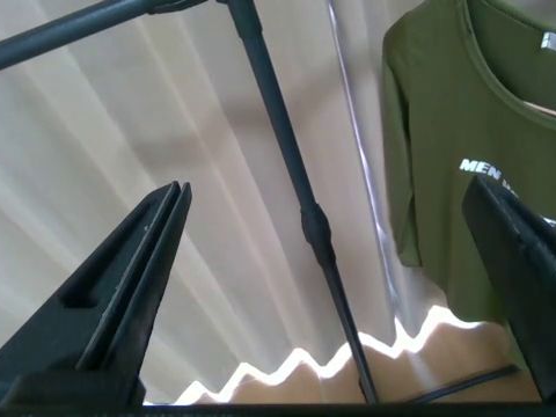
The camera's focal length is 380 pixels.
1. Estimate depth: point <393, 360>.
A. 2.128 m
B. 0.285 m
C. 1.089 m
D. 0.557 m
C
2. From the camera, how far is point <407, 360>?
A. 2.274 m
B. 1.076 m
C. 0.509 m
B
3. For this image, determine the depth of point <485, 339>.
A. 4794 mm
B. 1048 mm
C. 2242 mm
B
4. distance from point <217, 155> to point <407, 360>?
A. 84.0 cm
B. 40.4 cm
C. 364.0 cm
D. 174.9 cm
A
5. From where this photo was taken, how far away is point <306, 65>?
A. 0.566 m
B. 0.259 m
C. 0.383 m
A
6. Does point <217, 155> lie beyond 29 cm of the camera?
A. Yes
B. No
A
